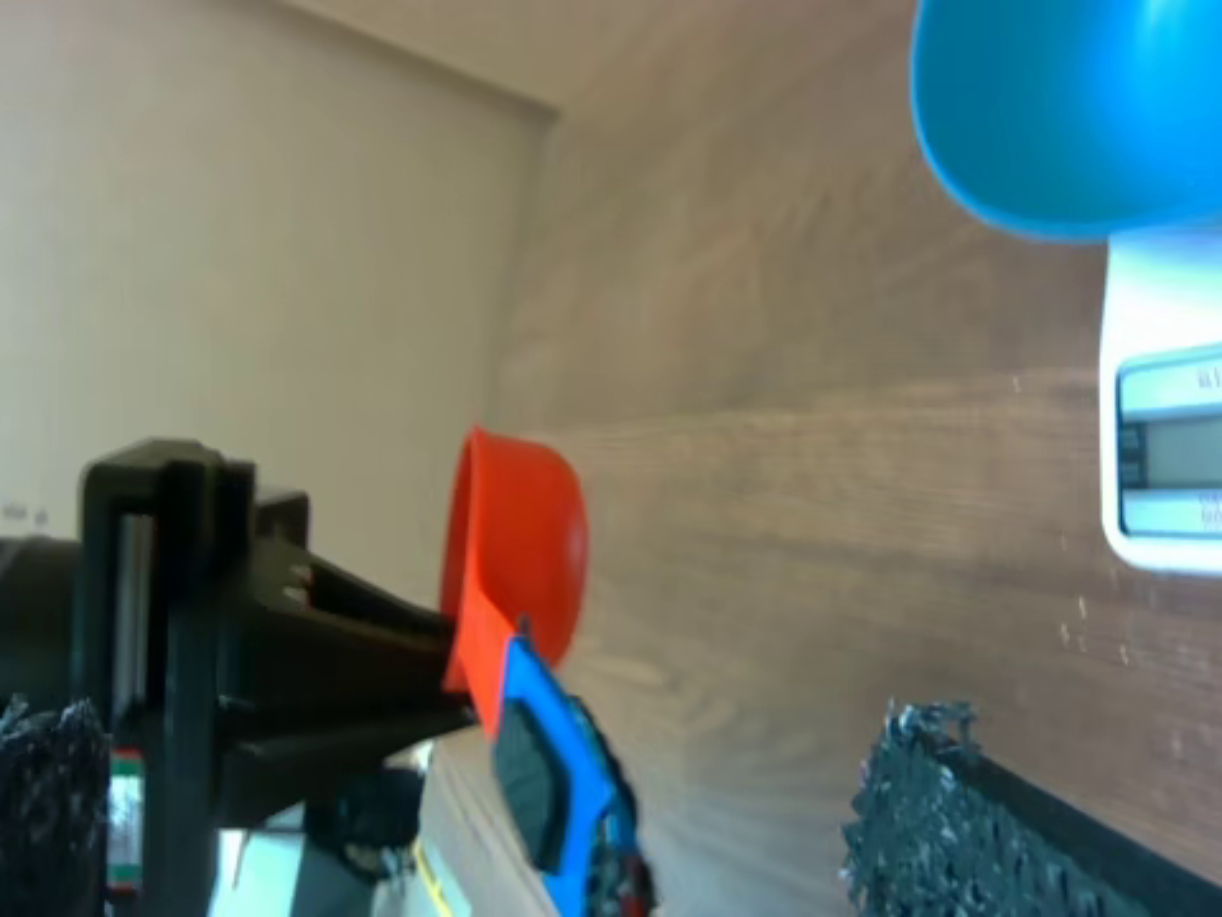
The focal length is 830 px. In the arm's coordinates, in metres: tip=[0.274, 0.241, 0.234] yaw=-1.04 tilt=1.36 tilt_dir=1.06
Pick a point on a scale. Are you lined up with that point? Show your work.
Scale: pixel (1207, 281)
Going straight down, the gripper lands at: (596, 769)
Offset right in the image ≈ 0.011 m
Offset up in the image ≈ 0.151 m
Image right, in the arm's axes = (cos(yaw), sin(yaw)) = (cos(-1.04), sin(-1.04)) = (0.506, -0.862)
Image up, in the arm's axes = (-sin(yaw), cos(yaw)) = (0.862, 0.506)
Move = offset right × image right + offset up × image up = 0.011 × (0.506, -0.862) + 0.151 × (0.862, 0.506) = (0.136, 0.067) m
Target = tip + move = (0.274, 0.241) + (0.136, 0.067) = (0.410, 0.308) m
Length of the move = √(0.136² + 0.067²) = 0.152 m
Lined up (within 0.02 m)? 0.152 ≥ 0.02, so no
